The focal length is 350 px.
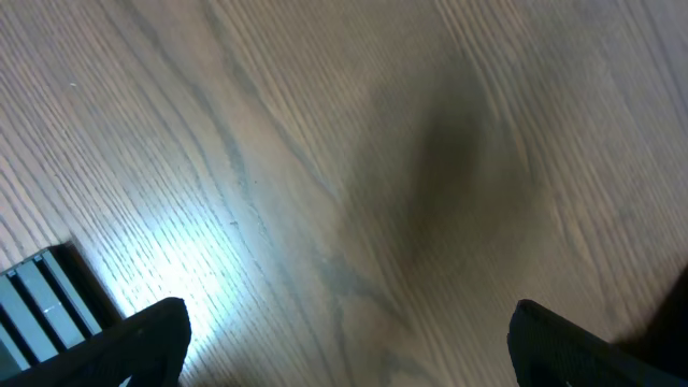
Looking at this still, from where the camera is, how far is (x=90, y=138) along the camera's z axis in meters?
0.285

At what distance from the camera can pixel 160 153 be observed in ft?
0.963

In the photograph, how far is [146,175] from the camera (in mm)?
291

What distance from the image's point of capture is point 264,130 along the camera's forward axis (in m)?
0.308

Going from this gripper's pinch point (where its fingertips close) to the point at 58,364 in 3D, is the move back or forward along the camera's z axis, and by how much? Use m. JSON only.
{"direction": "back", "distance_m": 0.036}

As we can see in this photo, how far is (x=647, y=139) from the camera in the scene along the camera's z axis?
0.372m

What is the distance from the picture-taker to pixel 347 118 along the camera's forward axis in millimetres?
321

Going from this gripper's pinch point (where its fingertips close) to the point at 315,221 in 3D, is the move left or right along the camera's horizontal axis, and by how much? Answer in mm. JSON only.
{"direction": "left", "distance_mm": 27}

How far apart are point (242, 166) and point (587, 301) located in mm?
366

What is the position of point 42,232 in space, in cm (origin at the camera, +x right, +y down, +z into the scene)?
(-24.4, 3.1, 27.7)

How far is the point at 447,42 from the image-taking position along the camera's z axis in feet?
1.115

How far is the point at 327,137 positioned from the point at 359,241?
3.90 inches

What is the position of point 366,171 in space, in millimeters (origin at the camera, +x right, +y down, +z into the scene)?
(18, -21, 321)

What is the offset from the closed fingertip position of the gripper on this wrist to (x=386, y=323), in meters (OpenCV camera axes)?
(0.037, 0.084, 0.224)

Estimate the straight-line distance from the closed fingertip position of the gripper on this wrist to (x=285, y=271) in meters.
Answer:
0.220

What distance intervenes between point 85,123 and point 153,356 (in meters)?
0.283

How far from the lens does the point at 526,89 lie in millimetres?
351

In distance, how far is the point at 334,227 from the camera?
0.315 m

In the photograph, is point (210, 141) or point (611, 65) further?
point (611, 65)

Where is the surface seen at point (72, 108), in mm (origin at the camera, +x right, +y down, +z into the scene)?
(-226, -71, 284)

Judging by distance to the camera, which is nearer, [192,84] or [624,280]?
[192,84]

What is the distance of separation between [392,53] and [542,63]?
0.159 metres

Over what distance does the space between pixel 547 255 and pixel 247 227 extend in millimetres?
293

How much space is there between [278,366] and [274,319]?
41mm
